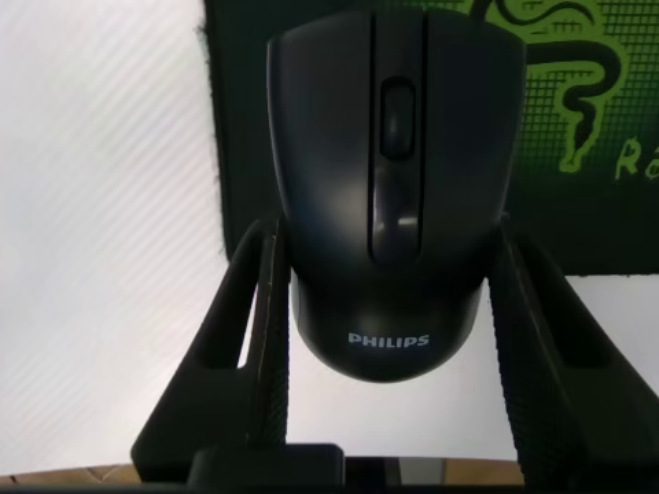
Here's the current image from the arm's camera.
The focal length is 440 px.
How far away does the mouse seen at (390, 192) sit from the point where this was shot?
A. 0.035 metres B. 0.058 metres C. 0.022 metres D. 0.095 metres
D.
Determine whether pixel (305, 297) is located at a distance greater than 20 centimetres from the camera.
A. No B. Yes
A.
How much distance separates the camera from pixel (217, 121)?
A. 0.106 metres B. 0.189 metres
B.
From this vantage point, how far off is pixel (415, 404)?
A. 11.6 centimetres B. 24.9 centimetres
B.
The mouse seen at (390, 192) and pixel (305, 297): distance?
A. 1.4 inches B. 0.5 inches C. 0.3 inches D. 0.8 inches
A.
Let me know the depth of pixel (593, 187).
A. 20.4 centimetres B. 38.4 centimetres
A.
